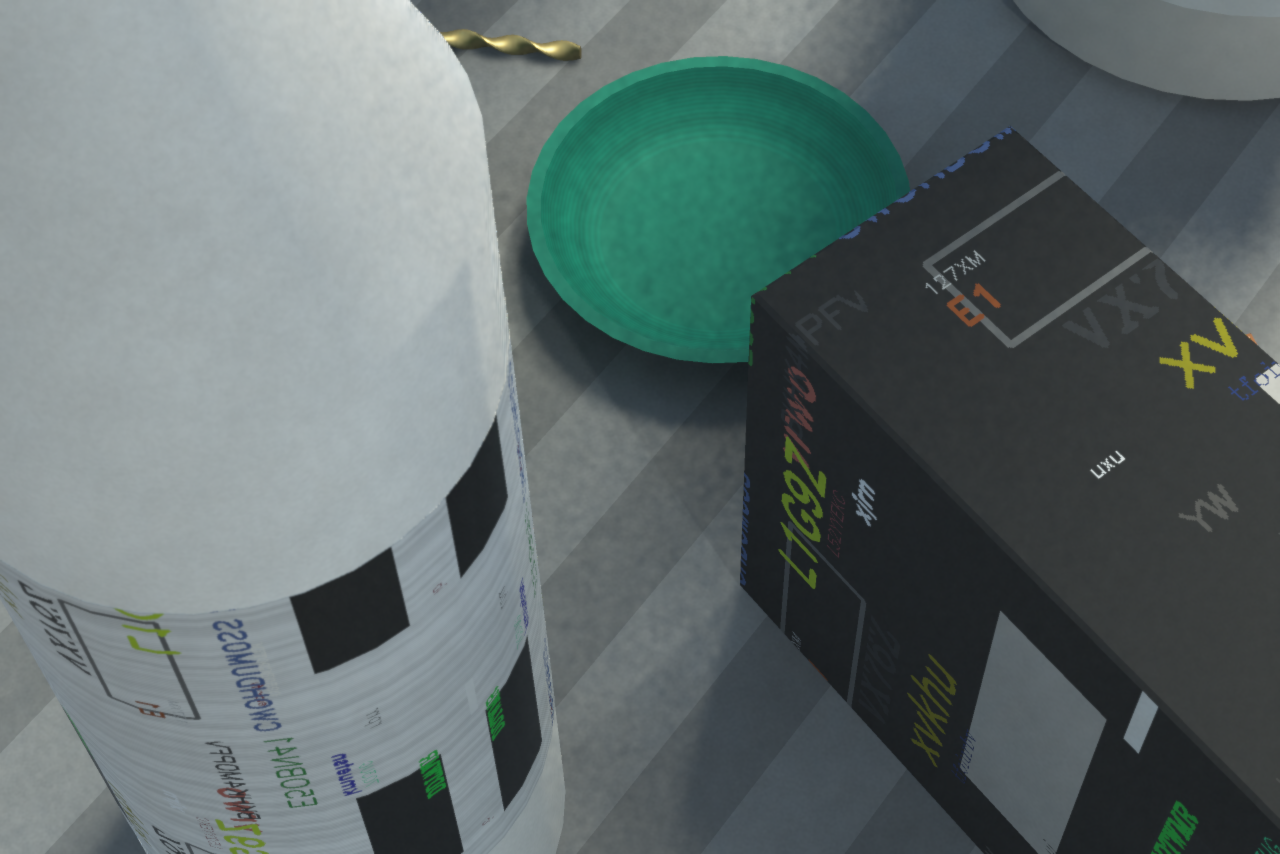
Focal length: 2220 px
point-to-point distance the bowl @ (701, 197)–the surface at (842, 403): 0.144 meters
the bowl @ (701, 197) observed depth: 0.480 meters
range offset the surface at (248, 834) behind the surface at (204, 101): 0.110 meters
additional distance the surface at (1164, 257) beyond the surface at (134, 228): 0.255 meters
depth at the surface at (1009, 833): 0.387 meters
